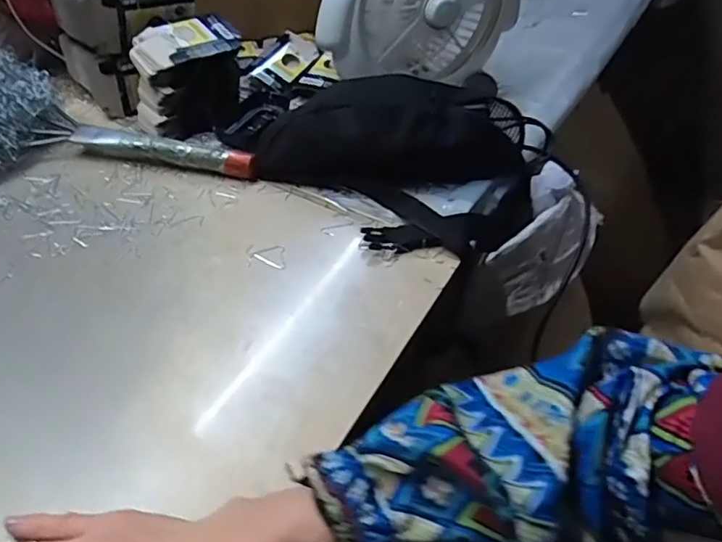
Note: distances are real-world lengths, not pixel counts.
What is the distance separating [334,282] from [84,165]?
31.7cm

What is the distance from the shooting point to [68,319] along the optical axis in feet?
1.413

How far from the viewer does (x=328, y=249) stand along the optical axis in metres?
0.545

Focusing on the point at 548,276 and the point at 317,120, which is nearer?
the point at 317,120

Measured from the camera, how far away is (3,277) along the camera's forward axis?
1.515 ft

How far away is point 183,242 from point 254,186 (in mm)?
110

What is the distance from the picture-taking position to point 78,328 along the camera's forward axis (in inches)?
16.77

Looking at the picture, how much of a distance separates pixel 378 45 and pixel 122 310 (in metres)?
0.472

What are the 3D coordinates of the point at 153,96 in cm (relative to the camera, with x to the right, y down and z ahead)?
(-23.6, -19.9, 61.0)

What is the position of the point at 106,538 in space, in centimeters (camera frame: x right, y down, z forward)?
(-14.1, 14.8, 30.5)

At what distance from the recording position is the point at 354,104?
0.582 meters

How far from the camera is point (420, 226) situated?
0.555m

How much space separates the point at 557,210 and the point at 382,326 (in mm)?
263

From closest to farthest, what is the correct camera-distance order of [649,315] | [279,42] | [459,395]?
1. [459,395]
2. [279,42]
3. [649,315]

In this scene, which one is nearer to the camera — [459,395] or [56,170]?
[459,395]

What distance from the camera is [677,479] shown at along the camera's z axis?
305mm

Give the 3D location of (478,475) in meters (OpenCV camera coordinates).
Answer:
(0.054, 0.099, 0.300)

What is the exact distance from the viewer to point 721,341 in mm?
949

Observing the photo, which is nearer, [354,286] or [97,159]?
[354,286]

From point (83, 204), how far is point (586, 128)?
1.234 metres

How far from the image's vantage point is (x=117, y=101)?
0.655 m

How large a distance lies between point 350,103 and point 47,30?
42.6 centimetres

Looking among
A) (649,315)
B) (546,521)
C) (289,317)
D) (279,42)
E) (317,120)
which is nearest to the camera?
(546,521)
